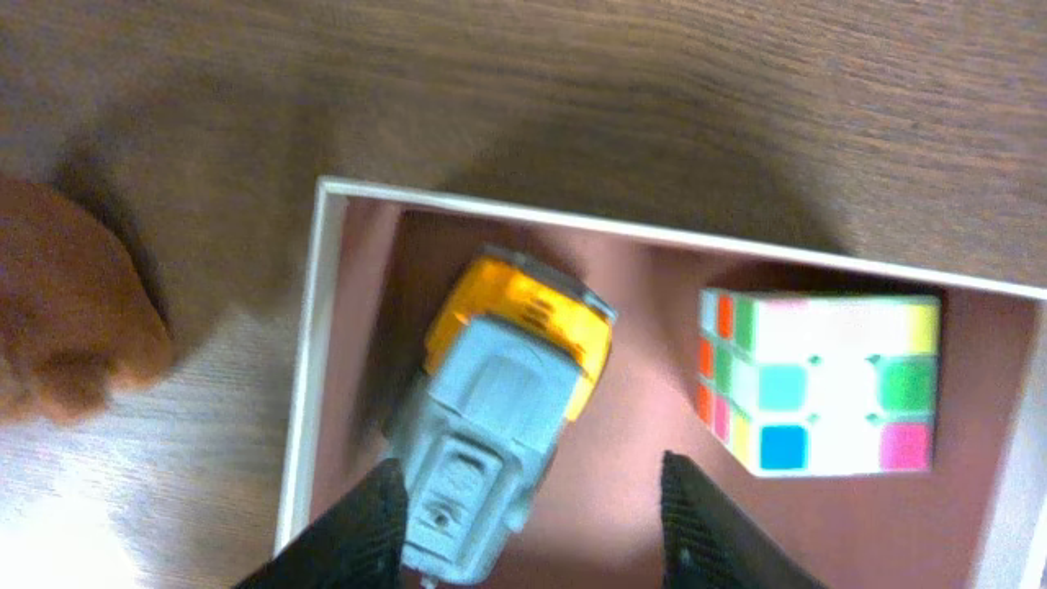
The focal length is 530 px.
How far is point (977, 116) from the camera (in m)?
0.211
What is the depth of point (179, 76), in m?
0.215
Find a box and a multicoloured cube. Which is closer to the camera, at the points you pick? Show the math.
Box: pixel (597, 537), depth ≈ 22.9 cm
Multicoloured cube: pixel (815, 362), depth ≈ 16.2 cm
Compare the depths: 16.2 < 22.9
Answer: multicoloured cube
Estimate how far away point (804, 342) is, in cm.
16.1
